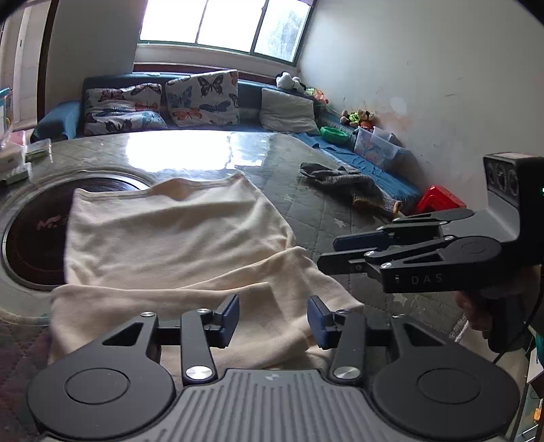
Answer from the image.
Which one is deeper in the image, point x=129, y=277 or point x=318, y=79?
point x=318, y=79
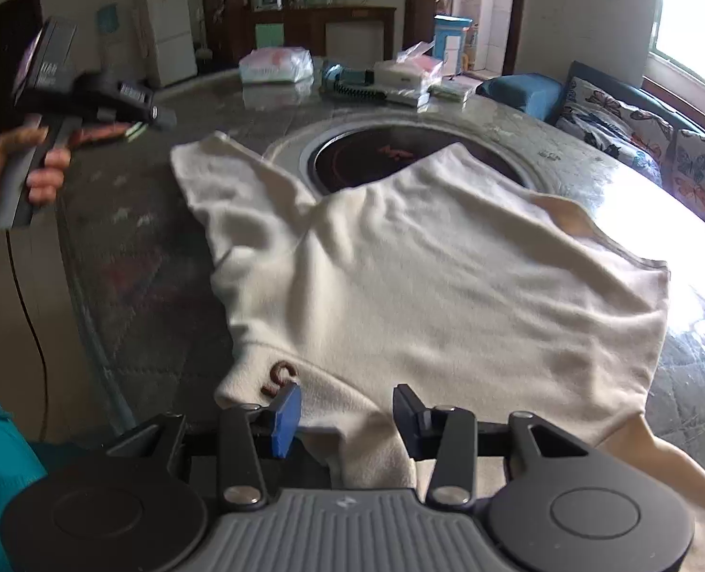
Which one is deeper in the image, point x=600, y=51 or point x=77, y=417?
point x=600, y=51
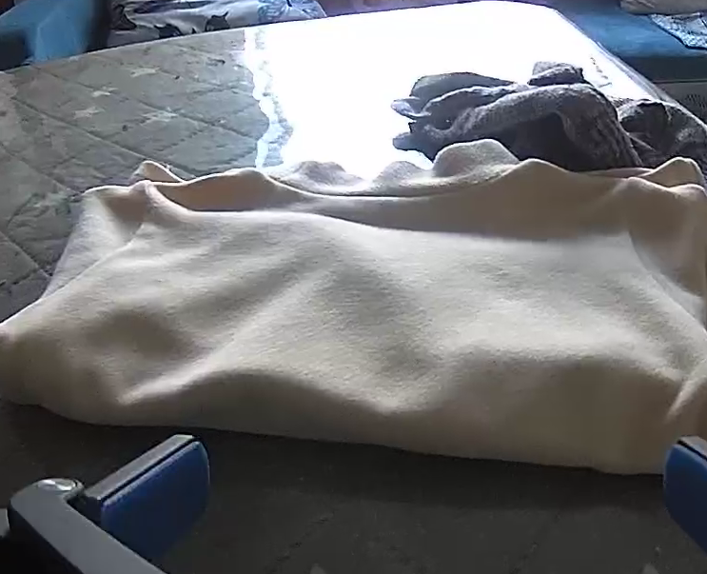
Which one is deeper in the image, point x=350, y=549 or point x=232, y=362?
point x=232, y=362
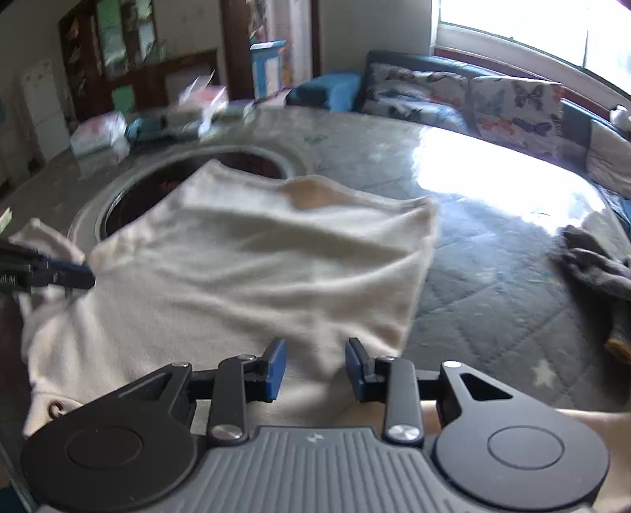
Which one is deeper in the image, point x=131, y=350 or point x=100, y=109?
point x=100, y=109
